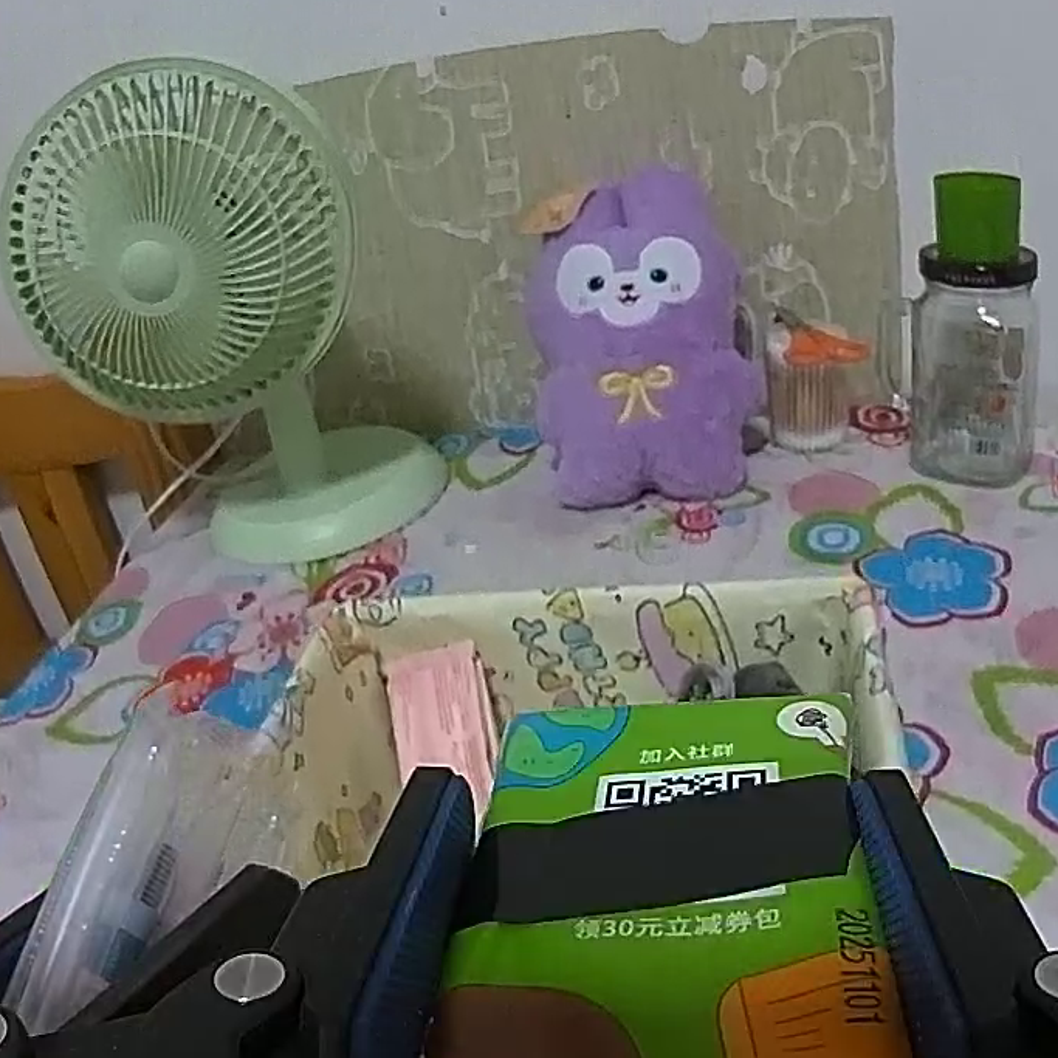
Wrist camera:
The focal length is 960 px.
Query: In the camera's view, which way would the green desk fan need to slide to line up with the green tissue pack: right or left?
Result: right
Query: With the camera looking straight north, which compass direction, west or east, leads from the green desk fan toward the green tissue pack?
Result: east
Query: Discarding the one that sits higher in the picture, which of the purple plush toy or the green tissue pack is kept?
Result: the green tissue pack
Query: With a gradient filter shading the upper part of the frame, which of the purple plush toy or the green tissue pack receives heavier shading?
Result: the purple plush toy
Query: In 'the green desk fan is ___ the camera than the green tissue pack', which phrase, farther from or closer to, would make the sentence wrong?
Result: closer to
